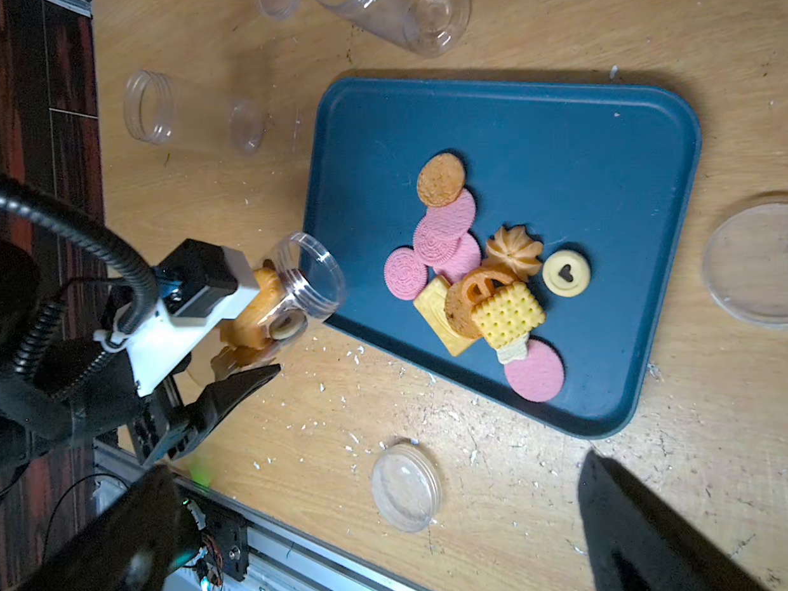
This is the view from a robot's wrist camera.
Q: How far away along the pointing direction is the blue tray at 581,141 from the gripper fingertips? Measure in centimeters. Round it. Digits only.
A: 23
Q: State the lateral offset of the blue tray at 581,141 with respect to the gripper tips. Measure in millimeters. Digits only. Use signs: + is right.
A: 140
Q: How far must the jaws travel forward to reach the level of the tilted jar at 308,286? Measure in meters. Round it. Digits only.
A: 0.19
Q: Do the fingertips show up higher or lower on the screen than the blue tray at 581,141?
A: lower
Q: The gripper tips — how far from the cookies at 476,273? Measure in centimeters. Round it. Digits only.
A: 23
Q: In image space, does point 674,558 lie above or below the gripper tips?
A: below
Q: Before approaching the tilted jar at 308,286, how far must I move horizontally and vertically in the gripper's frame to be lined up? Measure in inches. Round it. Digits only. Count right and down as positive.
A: (-2, 3)
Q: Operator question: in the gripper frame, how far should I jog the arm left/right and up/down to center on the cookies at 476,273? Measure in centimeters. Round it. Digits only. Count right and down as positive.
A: (7, 7)
